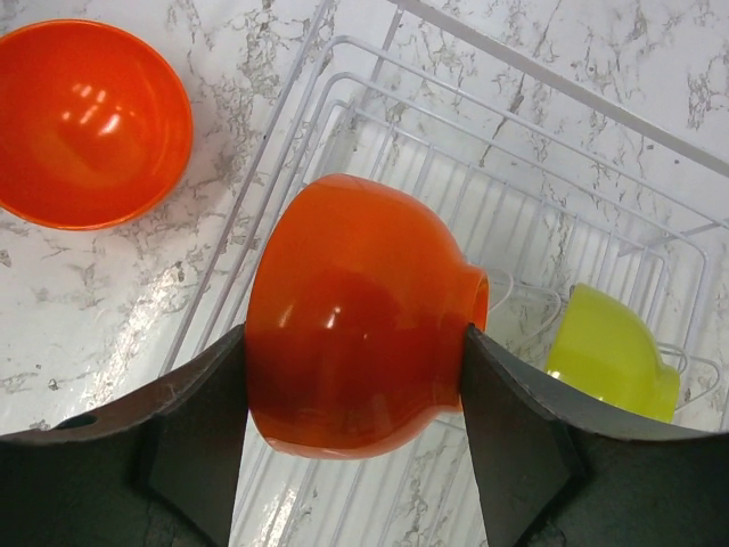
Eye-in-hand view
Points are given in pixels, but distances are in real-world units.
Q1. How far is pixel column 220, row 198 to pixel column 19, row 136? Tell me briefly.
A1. Roughly 11.1 cm in a straight line.

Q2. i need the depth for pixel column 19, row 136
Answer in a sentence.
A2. Pixel column 19, row 136 sits about 24.3 cm away.

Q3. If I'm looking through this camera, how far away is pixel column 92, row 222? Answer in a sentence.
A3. It's 22.9 cm away.

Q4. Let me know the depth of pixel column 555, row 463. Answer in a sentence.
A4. It's roughly 7.2 cm from the lens.

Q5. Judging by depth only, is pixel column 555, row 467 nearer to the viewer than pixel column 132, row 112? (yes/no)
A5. yes

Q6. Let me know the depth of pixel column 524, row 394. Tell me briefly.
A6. About 8.8 cm from the camera.

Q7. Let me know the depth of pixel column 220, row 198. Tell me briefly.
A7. Close to 29.5 cm.

